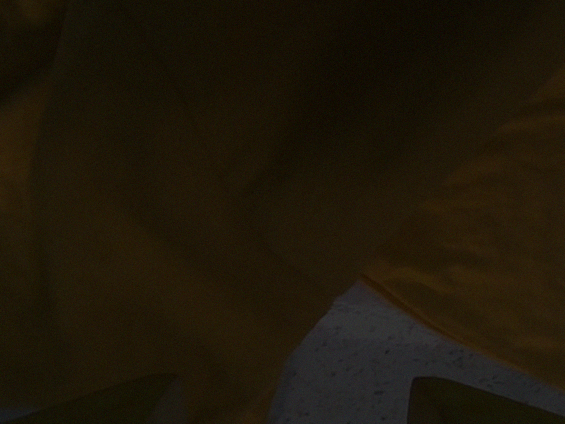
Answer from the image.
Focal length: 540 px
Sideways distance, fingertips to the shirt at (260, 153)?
left 0.5 inches
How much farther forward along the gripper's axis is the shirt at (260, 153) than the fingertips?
approx. 3.9 inches
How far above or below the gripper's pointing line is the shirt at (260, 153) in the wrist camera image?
up 0.3 inches
